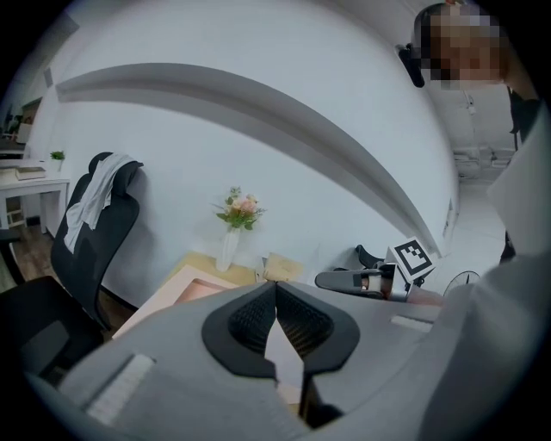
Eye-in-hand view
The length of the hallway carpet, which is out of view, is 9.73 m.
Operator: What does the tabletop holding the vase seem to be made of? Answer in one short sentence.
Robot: It seems to be made of wood.
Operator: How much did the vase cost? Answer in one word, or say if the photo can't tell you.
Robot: Unknown
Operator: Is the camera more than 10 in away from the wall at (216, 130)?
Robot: Yes
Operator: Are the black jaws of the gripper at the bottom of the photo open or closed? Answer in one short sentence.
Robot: The gripper's jaws are partly open, with a gap between them.
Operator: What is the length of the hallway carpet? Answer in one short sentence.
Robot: The hallway carpet is 9.73 m long.
